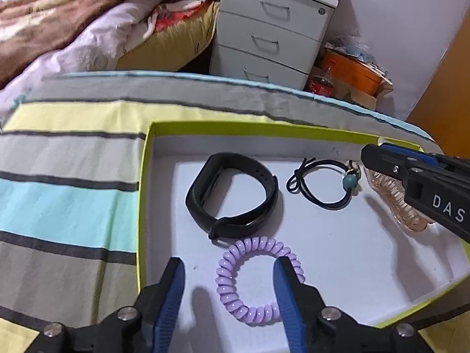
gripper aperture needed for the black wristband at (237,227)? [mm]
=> 51
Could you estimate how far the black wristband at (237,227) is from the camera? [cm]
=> 14.8
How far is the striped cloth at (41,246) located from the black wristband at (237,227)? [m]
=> 0.128
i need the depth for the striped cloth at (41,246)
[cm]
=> 13.4
